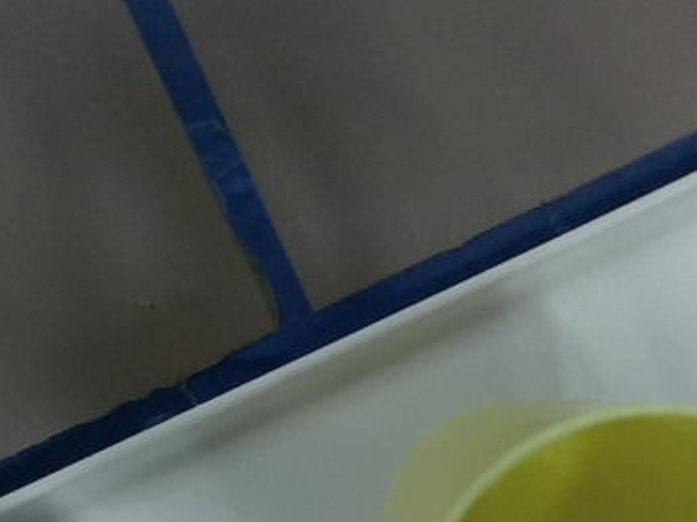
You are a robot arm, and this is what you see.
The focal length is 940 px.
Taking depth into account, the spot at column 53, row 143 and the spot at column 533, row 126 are 0.12m apart.
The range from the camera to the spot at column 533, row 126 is 0.24m.
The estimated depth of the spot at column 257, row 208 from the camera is 0.23m.
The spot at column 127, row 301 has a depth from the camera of 0.23m.
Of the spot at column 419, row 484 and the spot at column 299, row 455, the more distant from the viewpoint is the spot at column 299, row 455.
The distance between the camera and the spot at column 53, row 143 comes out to 0.23m.
